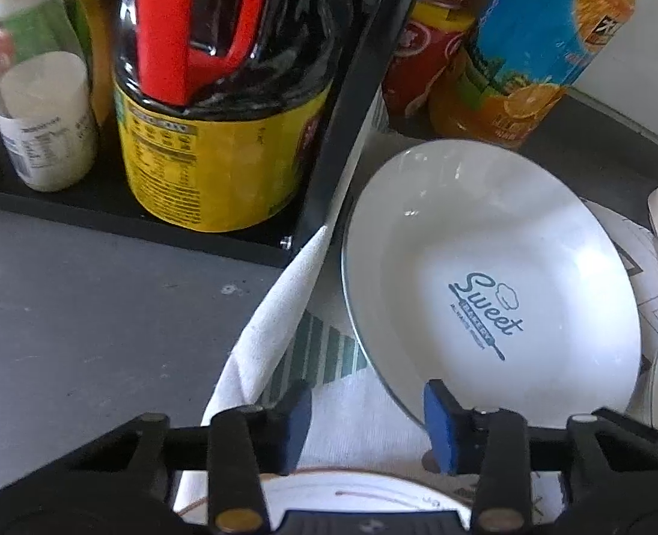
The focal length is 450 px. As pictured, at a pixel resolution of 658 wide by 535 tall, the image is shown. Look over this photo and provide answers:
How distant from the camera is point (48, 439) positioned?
7.09 inches

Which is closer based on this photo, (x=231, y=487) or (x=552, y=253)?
(x=231, y=487)

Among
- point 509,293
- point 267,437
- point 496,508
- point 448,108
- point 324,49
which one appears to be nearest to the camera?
point 496,508

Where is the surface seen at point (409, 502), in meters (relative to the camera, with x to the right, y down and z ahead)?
(0.034, 0.105, 0.177)

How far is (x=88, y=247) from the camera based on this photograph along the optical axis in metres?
0.229

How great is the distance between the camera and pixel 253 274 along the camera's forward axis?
246mm

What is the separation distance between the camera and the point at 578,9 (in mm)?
198

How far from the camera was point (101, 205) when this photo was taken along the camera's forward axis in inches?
8.77

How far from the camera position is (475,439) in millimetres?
93

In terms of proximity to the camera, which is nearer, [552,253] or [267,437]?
[267,437]

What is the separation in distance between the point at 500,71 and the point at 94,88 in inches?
9.60

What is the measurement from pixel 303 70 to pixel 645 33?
330 mm

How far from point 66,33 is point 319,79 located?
0.435 ft

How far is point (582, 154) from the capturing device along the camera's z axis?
0.359 meters

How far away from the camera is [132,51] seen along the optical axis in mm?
145

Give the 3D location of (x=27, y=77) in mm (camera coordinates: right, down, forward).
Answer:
(-155, -96, 173)

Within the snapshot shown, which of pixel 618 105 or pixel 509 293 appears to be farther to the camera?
pixel 618 105

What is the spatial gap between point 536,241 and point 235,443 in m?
0.271

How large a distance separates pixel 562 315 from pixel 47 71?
346 mm

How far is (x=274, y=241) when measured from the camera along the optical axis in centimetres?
22.7

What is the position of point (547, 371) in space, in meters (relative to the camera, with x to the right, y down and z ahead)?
(0.138, 0.066, 0.255)

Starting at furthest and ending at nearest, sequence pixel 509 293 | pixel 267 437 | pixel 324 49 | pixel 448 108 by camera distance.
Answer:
pixel 448 108, pixel 509 293, pixel 324 49, pixel 267 437

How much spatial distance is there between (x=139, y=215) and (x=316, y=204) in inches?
3.90
